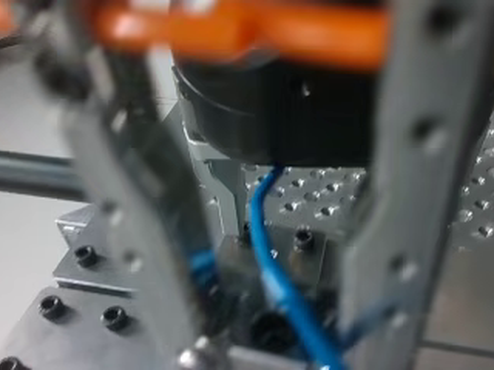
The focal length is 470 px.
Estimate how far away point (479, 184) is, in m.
0.266
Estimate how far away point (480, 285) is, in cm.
21.3
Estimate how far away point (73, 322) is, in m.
0.203
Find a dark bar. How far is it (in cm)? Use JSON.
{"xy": [14, 173], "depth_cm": 33.1}
